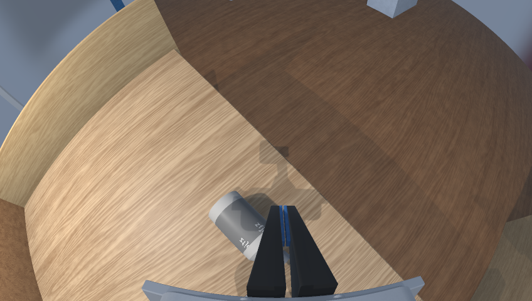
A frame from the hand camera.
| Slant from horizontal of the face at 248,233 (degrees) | 0 |
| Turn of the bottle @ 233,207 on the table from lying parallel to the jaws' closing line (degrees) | 43 |
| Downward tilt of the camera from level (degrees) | 65 |
